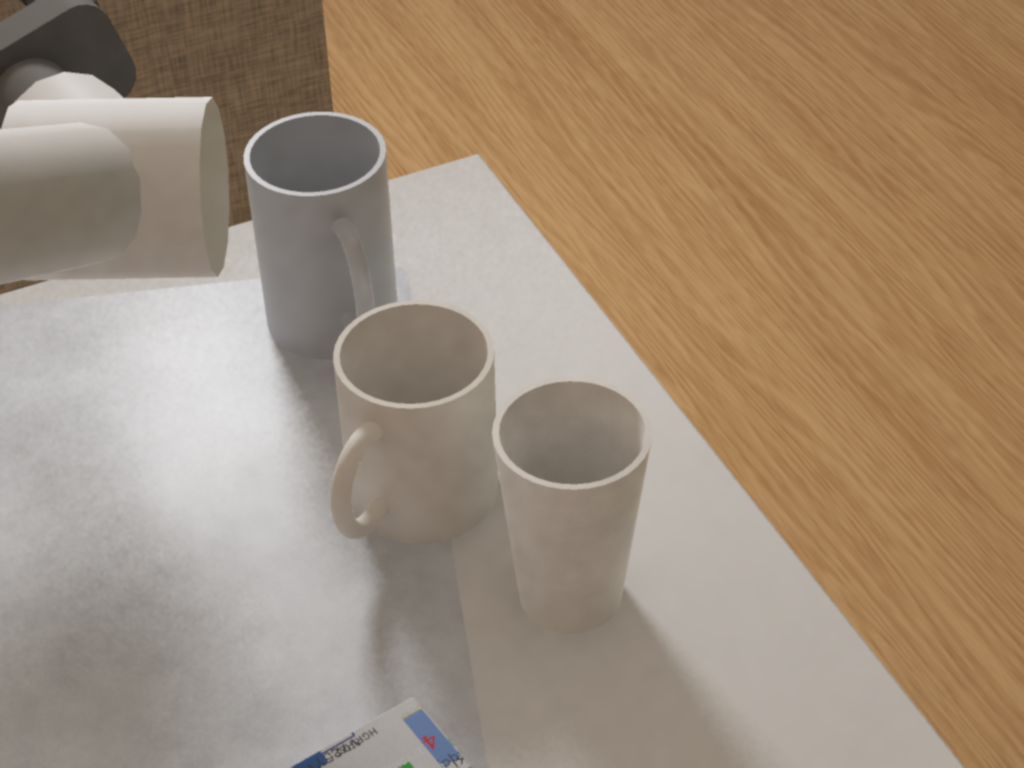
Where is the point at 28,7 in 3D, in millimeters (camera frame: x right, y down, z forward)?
(-240, -187, 908)

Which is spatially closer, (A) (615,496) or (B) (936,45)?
(A) (615,496)

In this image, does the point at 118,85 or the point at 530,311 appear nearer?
the point at 118,85

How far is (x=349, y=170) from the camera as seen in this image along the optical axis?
101.9cm

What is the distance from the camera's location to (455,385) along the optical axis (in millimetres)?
942

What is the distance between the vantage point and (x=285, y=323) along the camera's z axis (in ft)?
3.325

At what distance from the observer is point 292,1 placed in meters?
1.409

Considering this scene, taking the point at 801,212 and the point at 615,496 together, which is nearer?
the point at 615,496

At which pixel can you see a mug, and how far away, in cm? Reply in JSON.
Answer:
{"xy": [320, 229], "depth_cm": 95.9}

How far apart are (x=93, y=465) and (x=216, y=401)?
7.6cm

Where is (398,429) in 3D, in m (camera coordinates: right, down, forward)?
(-0.054, 0.022, 0.866)

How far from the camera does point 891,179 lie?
2.133m

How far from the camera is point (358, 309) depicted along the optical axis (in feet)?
3.140

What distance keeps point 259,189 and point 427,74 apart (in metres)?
1.382

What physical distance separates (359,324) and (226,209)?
9.7 centimetres

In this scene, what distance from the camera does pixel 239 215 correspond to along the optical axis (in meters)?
1.515

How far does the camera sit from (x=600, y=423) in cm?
85.5

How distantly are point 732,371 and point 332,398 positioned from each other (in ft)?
3.138
